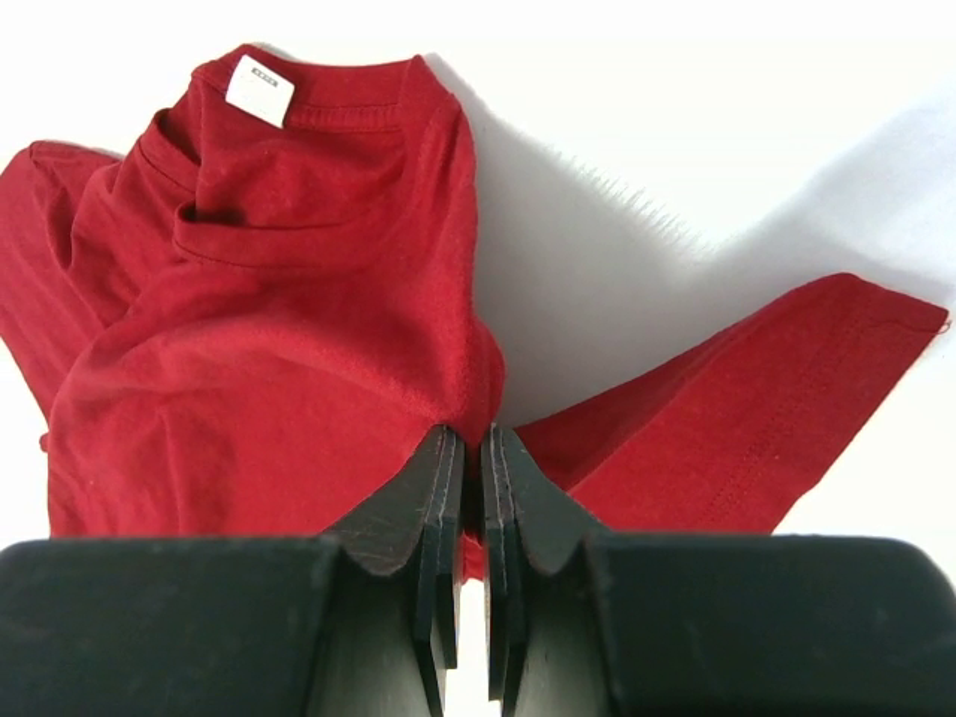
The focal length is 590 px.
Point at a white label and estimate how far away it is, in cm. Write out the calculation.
Position in the image: (260, 93)
Edge pixels: (251, 112), (271, 72)
Size in the image = √((271 - 251)² + (112 - 72)²) = 45 px
Real size ≈ 1.9 cm
Depth = focal length · real size / size in the image = 590 · 1.9 / 45 = 24.9 cm
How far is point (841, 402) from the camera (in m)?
0.196
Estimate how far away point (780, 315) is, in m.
0.187
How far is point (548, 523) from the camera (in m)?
0.082
